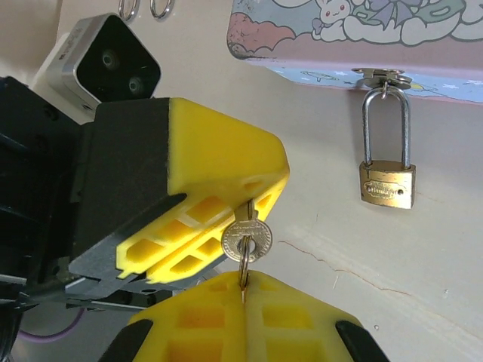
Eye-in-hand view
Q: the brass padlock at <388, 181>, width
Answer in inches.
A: 1.0 in
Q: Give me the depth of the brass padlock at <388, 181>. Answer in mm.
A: 172 mm
